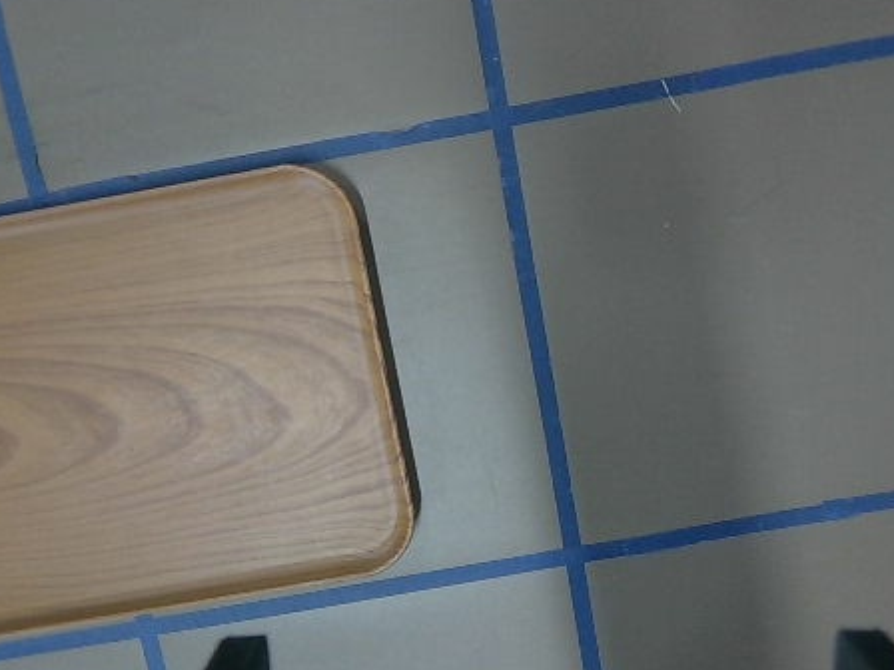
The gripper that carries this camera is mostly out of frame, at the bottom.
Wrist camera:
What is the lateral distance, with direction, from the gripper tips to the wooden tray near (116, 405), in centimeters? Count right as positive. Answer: -20.4
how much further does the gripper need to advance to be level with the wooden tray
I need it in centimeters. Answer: 33.5
